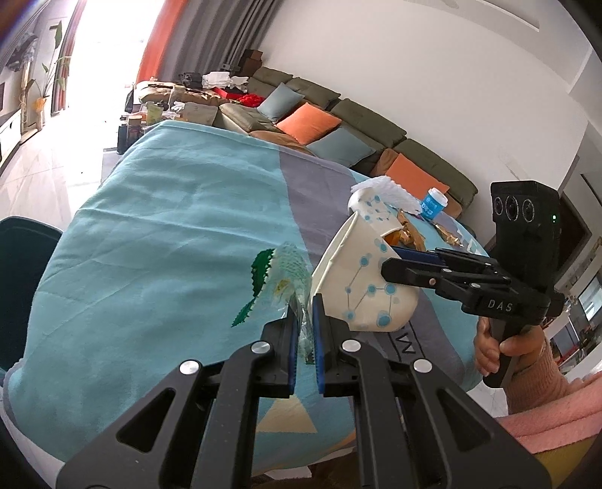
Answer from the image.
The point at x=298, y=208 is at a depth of 27.2 cm.
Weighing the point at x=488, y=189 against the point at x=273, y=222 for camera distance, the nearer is the point at x=273, y=222.
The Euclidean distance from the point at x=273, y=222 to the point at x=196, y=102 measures 217.4 cm.
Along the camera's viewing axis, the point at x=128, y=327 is 9.5 cm out.
